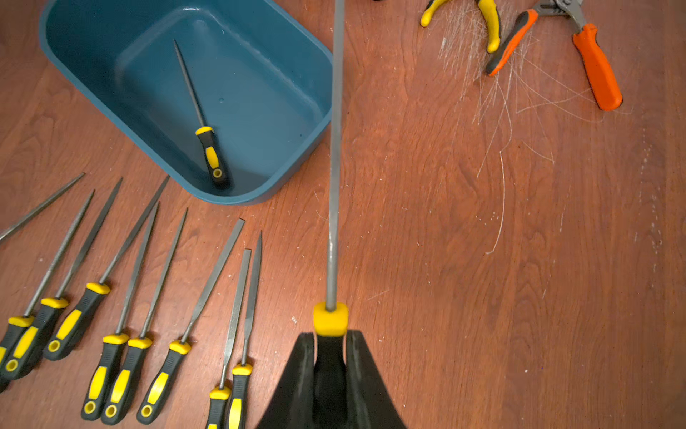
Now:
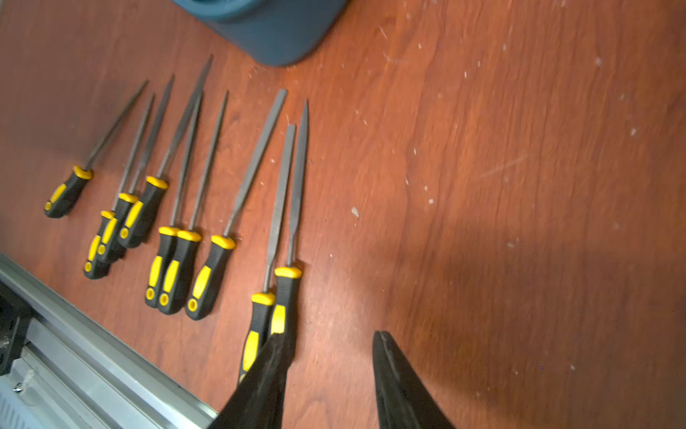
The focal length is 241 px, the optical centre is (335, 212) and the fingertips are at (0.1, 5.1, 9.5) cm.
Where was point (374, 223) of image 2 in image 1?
[307, 328]
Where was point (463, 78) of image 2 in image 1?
[361, 239]
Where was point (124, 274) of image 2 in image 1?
[36, 386]
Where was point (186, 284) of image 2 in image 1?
[134, 389]
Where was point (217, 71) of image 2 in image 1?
[175, 187]
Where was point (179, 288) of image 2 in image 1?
[128, 396]
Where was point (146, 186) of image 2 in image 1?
[85, 293]
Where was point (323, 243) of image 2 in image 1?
[270, 343]
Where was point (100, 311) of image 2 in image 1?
out of view
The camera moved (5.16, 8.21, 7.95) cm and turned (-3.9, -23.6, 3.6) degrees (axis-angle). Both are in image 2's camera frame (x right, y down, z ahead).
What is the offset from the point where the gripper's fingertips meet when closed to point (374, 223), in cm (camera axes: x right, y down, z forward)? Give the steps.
Match in image 1: (307, 328)
Lens distortion: small, but non-square pixels can throw off triangulation
Depth ≈ 15.6 cm
Right of the camera = (x − centre x) × depth / focal length = (374 − 335) × 15.6 / 241 = 2.5 cm
Down from the camera = (y − centre y) × depth / focal length = (223 − 212) × 15.6 / 241 = 0.7 cm
From the fingertips = (right, down, depth) − fingertips = (2.5, 0.7, 15.6) − (0.1, 5.1, 9.5) = (2.4, -4.4, 6.1) cm
Between the fingers? no
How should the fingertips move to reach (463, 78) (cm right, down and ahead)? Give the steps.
Match in image 1: (361, 239)
Lens distortion: small, but non-square pixels can throw off triangulation
Depth ≈ 14.9 cm
Right of the camera ≈ 8.0 cm
Down from the camera ≈ -7.7 cm
From the fingertips = (right, down, depth) − fingertips = (8.0, -7.7, 14.9) − (0.1, 5.1, 9.5) = (7.9, -12.8, 5.4) cm
Between the fingers? no
